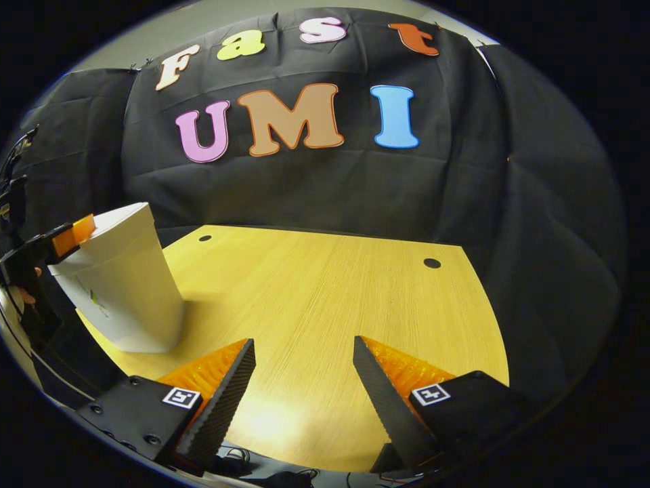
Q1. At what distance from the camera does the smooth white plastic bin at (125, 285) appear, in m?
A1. The smooth white plastic bin at (125, 285) sits about 0.230 m away.

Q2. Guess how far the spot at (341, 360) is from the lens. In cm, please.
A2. About 33.8 cm from the camera.

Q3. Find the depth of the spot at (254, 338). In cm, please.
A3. I'd say 37.7 cm.

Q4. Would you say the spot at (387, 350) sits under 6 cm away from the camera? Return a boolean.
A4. false

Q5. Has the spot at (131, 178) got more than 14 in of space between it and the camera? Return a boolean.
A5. true

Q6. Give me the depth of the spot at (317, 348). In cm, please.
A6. The camera is 36.3 cm from the spot at (317, 348).

